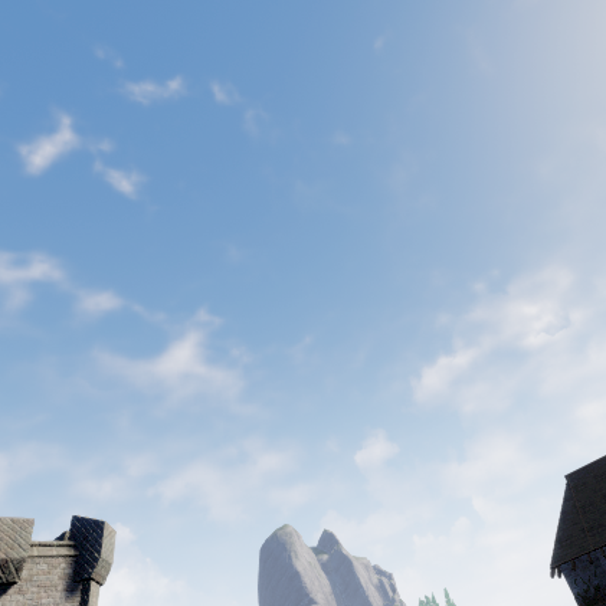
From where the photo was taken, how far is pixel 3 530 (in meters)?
17.6

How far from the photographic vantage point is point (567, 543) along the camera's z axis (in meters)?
33.9

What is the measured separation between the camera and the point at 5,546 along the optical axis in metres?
17.4

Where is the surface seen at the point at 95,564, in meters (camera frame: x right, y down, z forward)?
(-7.09, 9.12, 18.86)

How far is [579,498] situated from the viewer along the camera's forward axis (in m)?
35.4

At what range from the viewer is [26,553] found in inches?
696

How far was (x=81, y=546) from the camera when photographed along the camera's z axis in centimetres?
1928

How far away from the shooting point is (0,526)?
17.6 m

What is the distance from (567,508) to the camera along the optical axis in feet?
117

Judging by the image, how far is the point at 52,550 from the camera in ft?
61.3
